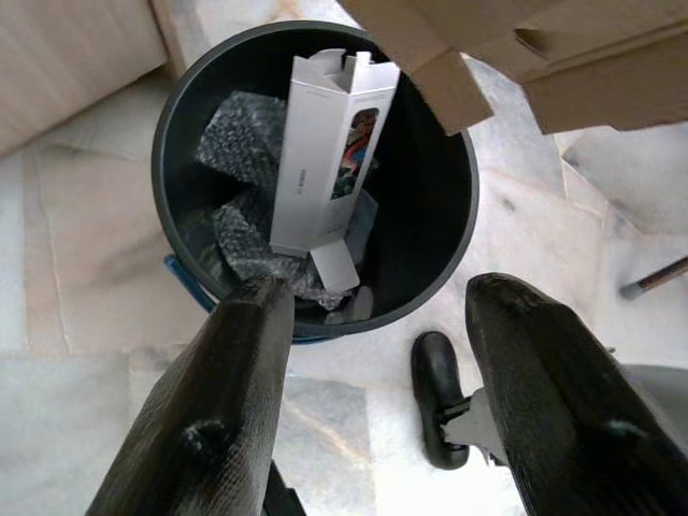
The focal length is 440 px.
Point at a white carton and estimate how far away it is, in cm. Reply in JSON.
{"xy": [323, 151], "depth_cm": 44.2}
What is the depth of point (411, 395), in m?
0.636
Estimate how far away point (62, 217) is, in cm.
59.0
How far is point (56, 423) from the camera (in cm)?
55.1
